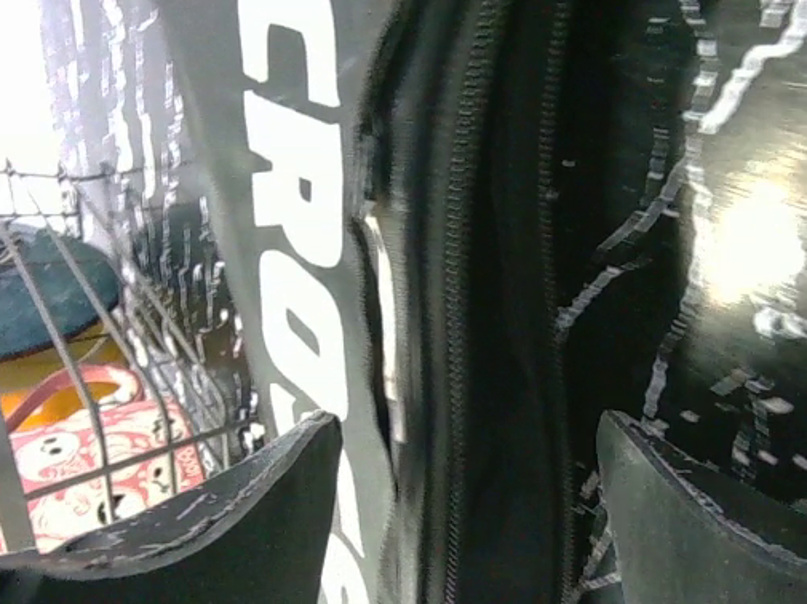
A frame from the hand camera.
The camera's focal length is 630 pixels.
- Could you tell me how far to the left or right the bag at pixel [61, 451] is from the fingers?
- 21.1 centimeters left.
- How far in front of the tool tip does the bag at pixel [61, 451] sit along the gripper's pointing direction, ignoring sideways offset?
- 8.1 centimeters.
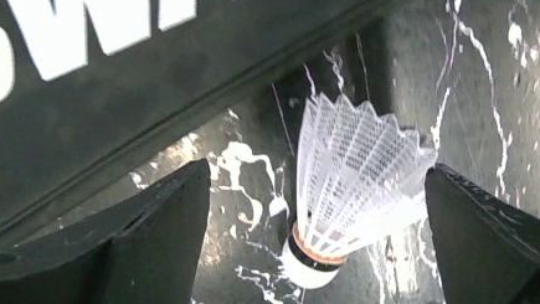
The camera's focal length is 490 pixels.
- Could you tell me how far to the left or right the white shuttlecock is from the fingers?
- 1.6 centimeters right.
- How far in front of the tool tip does the white shuttlecock sit along the gripper's pointing direction, ignoring sideways offset?
- 1.7 centimeters.
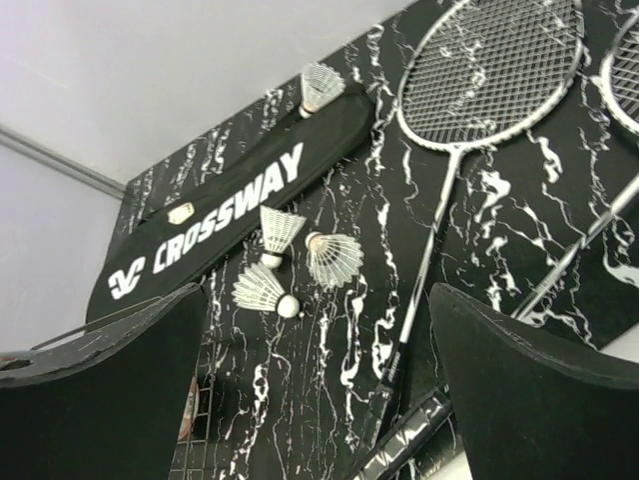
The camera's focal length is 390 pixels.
- Could you tell me how far to the left or right the white shuttlecock at pixel [258, 290] is from the fingers?
- 7.8 centimeters left.
- How far in front of the tool tip does the white shuttlecock at pixel [258, 290] sit along the gripper's pointing direction, ignoring sideways offset?
- 18.6 centimeters.
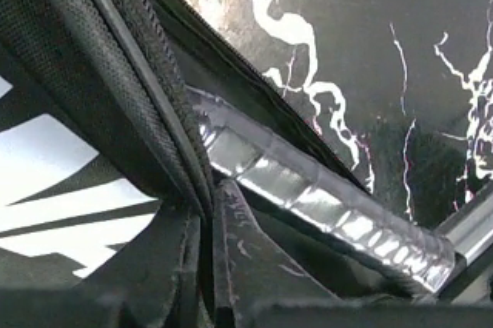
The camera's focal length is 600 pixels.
- Could you tell me how far to the left or right the zipper at pixel [298, 122] is from the fingers?
- 3.7 centimeters right.
- How far in front of the tool tip does the zipper at pixel [298, 122] sit along the gripper's pointing direction, ignoring sideways offset?
- 8.1 centimeters.
